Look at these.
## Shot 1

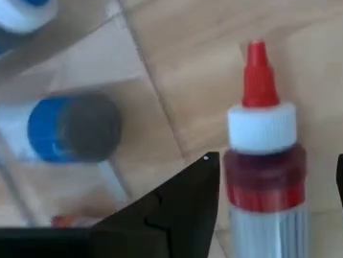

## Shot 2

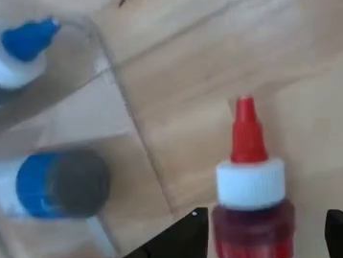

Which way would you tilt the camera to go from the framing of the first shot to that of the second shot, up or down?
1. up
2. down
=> 1
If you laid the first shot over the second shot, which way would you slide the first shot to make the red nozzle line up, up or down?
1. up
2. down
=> 2
